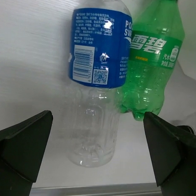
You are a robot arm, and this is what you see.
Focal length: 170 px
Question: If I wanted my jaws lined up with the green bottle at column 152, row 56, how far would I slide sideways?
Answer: It comes to 5.5 centimeters right.

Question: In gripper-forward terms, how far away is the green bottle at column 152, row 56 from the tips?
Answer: Something like 5.6 centimeters.

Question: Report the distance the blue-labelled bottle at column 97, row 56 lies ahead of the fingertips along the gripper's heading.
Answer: 3.8 centimeters or so.

